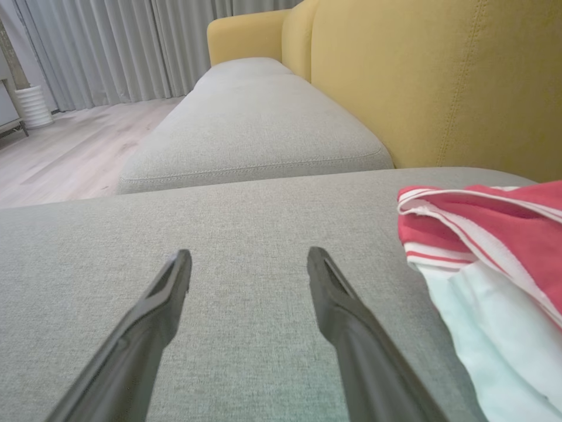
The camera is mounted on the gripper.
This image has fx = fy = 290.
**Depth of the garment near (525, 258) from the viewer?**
The camera is 15.9cm from the garment near (525, 258).

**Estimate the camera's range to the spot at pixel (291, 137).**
It's 58.9cm away.

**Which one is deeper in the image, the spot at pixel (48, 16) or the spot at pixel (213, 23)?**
It would be the spot at pixel (48, 16).

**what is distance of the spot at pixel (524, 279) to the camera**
I'd say 15.3cm.

